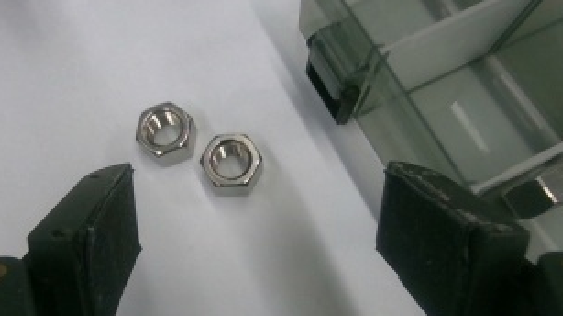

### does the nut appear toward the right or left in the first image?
left

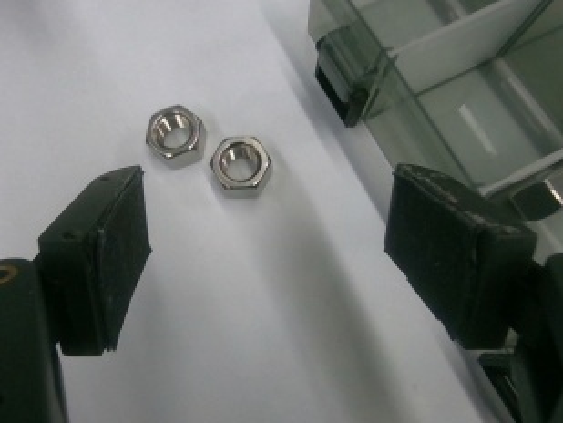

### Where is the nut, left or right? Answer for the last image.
left

